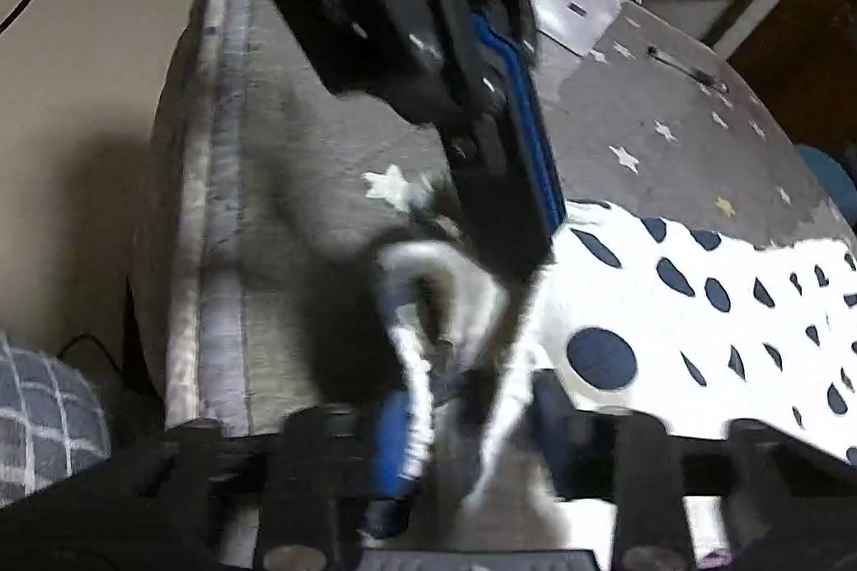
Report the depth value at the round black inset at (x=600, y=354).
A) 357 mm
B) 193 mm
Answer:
B) 193 mm
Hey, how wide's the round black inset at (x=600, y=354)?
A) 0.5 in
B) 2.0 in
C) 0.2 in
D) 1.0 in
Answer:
D) 1.0 in
